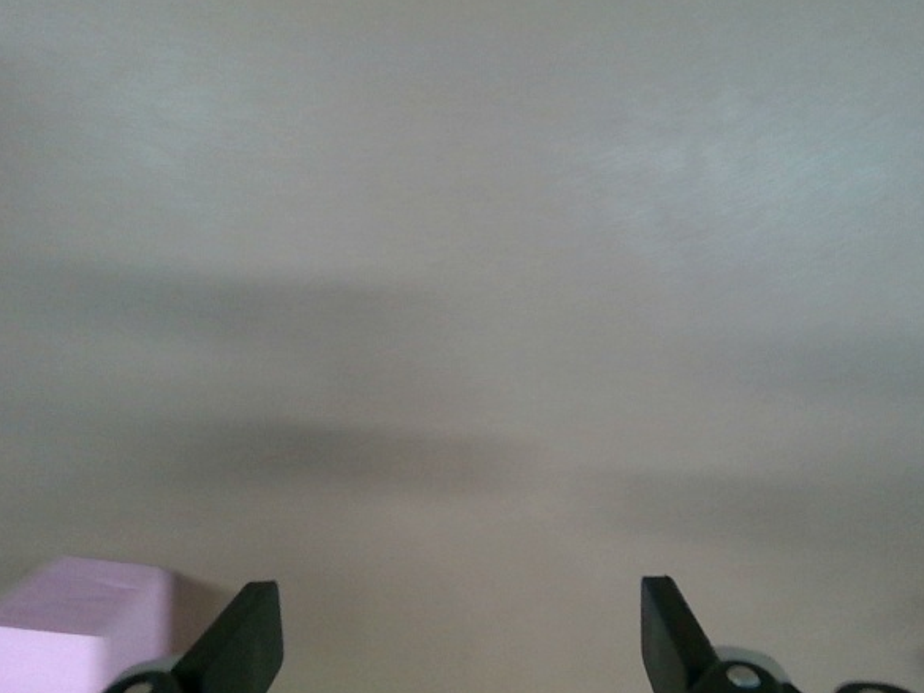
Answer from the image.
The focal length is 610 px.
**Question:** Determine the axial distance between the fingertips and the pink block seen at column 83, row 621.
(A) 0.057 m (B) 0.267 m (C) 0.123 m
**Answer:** (C)

